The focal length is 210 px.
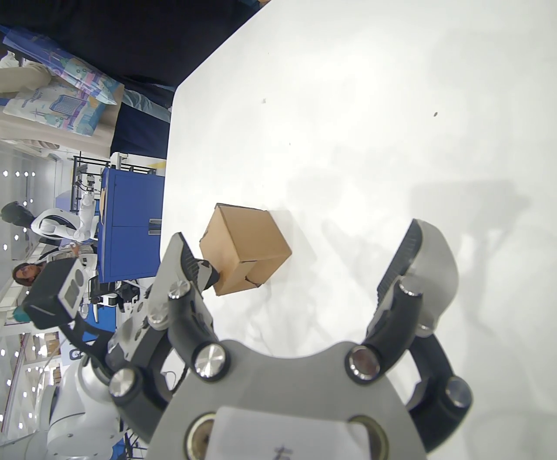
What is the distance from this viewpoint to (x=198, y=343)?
0.199ft

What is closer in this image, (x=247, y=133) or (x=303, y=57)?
(x=303, y=57)

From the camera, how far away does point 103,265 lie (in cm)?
104.9

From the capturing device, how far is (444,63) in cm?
17.0

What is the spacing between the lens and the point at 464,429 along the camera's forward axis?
0.145 metres

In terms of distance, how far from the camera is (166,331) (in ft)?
0.242

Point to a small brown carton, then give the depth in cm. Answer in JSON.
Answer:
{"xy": [245, 247], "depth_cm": 23.8}

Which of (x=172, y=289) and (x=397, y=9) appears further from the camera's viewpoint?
(x=397, y=9)

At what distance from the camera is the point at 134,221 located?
3.728 feet

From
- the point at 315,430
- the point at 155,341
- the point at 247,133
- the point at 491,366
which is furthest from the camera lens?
the point at 247,133

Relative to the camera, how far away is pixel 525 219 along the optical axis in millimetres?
135

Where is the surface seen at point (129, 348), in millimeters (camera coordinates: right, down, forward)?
(-166, 136, 195)

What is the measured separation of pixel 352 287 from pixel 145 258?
1.353 meters

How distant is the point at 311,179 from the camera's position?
0.262 m

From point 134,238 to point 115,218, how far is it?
0.147 meters

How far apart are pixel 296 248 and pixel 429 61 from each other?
22.8cm

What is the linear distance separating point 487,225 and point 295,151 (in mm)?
213

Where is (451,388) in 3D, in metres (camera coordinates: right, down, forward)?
(0.048, 0.052, 0.059)
